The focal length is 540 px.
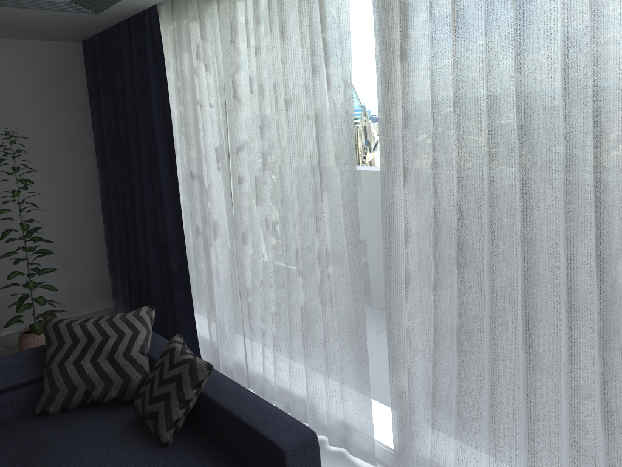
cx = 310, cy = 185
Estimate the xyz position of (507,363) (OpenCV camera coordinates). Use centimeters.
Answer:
(71, 64, 194)

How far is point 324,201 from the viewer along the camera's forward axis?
2.59m

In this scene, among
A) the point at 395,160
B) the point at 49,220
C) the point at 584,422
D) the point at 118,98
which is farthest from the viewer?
the point at 49,220

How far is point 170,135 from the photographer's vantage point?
373cm

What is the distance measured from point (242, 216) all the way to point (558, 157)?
1.89 meters

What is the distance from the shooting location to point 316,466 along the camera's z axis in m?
2.10

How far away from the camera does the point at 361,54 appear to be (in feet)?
8.17

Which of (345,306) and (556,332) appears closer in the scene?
(556,332)

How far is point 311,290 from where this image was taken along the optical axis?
283 centimetres

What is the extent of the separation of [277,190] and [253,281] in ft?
2.07

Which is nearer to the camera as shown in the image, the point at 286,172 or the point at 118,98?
the point at 286,172

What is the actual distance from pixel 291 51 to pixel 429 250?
1.21 meters

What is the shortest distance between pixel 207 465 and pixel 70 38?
372 cm

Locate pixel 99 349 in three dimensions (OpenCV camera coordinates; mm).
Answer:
(-1097, 854, 2790)

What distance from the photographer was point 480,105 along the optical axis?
6.24ft

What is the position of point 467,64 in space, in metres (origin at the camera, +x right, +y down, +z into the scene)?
(0.55, -0.42, 1.87)

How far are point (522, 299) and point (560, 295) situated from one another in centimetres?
12

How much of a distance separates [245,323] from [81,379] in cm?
101

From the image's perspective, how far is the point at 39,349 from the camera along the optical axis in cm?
289

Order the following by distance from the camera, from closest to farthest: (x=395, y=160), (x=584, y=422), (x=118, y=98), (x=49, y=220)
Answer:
(x=584, y=422) → (x=395, y=160) → (x=118, y=98) → (x=49, y=220)

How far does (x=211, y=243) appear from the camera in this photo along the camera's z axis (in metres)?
3.57

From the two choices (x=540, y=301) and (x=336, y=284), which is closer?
(x=540, y=301)

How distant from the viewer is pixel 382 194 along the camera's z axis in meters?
2.28
